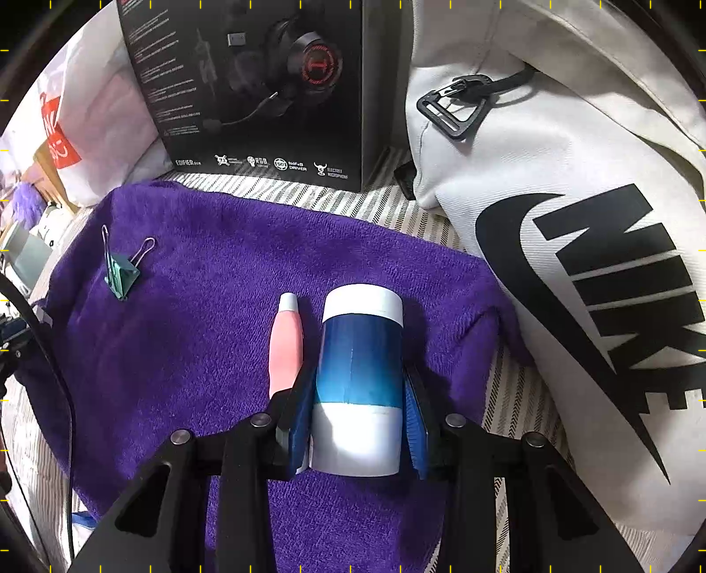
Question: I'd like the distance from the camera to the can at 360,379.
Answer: Approximately 0.093 m.

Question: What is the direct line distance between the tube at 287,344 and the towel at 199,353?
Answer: Approximately 0.057 m.

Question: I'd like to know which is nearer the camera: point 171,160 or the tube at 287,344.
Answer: The tube at 287,344.

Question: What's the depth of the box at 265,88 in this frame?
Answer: Approximately 0.127 m.

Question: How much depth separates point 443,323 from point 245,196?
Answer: Approximately 0.076 m.

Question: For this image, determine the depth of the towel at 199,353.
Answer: Approximately 0.130 m.

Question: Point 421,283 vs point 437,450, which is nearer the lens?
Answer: Point 437,450.

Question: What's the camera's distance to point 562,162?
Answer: Approximately 0.065 m.

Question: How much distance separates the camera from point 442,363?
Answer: Approximately 0.115 m.

